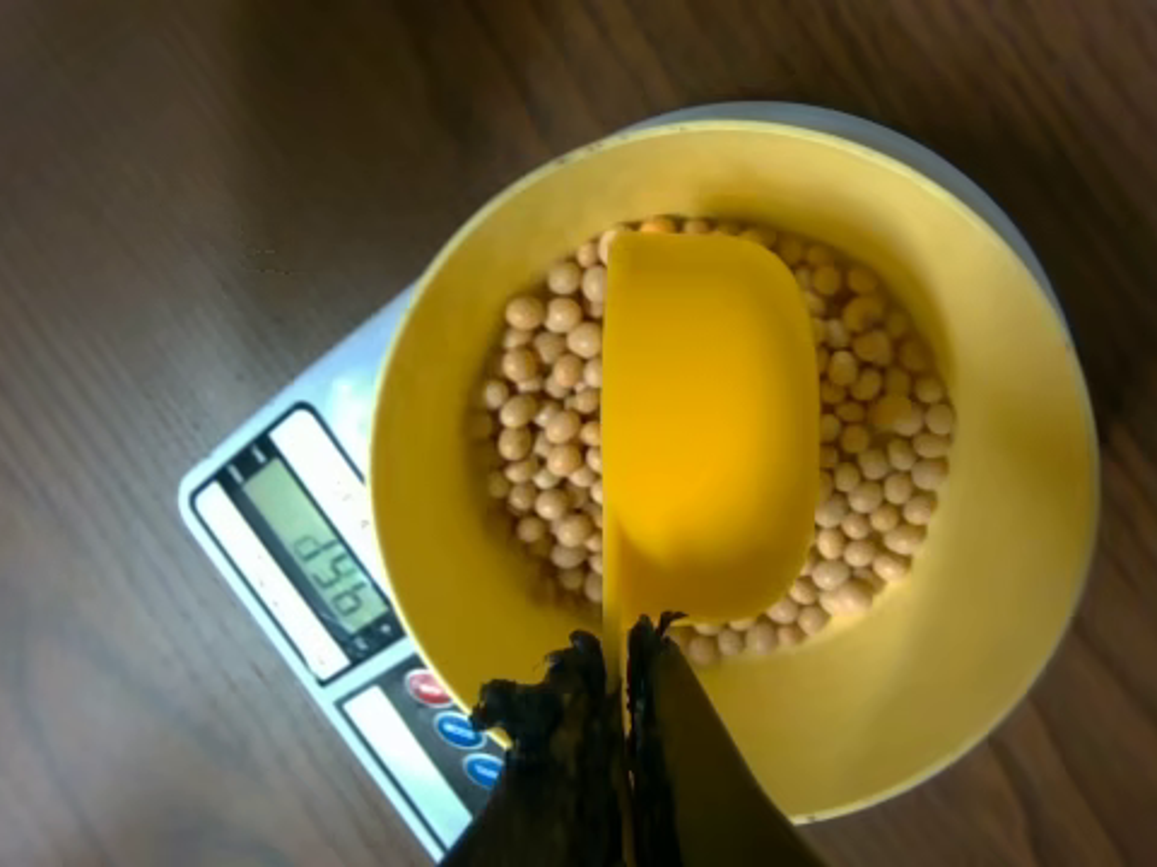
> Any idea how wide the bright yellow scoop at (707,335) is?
0.031m.
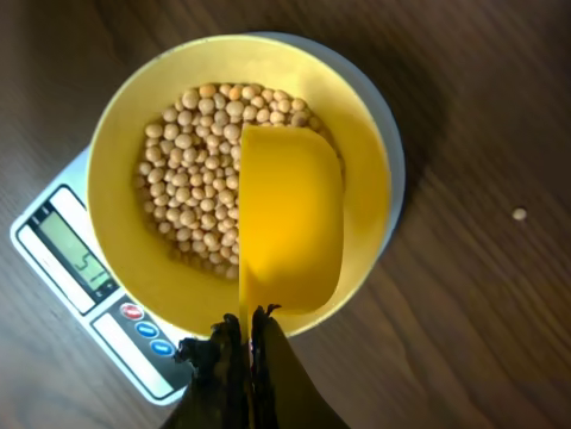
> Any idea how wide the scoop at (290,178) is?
0.030m.
